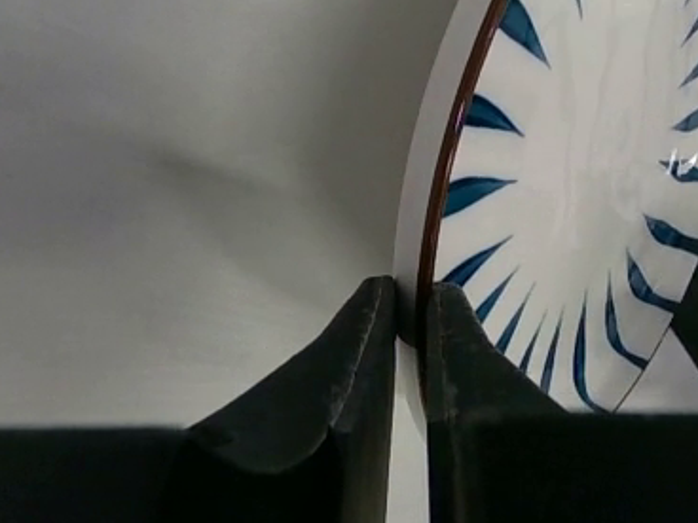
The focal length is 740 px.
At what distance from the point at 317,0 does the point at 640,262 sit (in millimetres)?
181

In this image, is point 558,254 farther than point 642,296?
No

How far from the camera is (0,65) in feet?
0.463

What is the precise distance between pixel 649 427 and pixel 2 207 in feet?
0.488

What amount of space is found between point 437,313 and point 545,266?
123 millimetres

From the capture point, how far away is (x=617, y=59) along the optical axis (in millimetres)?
226

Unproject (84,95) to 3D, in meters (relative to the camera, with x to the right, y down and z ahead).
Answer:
(-0.052, -0.033, 0.151)

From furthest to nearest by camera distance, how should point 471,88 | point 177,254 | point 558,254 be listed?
point 558,254, point 177,254, point 471,88

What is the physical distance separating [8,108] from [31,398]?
0.072 meters

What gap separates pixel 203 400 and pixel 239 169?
0.070m

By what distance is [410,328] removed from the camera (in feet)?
0.472

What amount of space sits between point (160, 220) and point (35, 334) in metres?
0.037

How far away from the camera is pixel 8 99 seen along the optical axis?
0.145 m

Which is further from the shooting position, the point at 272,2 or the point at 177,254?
the point at 177,254

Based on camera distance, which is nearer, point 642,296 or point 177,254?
point 177,254

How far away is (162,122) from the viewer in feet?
0.532

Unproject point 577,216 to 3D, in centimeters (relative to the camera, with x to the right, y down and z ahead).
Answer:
(7.7, -1.5, 24.3)

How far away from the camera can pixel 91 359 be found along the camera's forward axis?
0.186 meters

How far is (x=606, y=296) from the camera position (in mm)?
276

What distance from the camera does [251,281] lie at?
0.198 meters

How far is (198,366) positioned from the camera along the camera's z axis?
20.4cm

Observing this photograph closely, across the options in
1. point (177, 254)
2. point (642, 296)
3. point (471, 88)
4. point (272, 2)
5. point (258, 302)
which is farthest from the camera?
point (642, 296)

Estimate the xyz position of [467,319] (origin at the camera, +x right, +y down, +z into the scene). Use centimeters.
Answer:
(1.9, 0.9, 12.0)
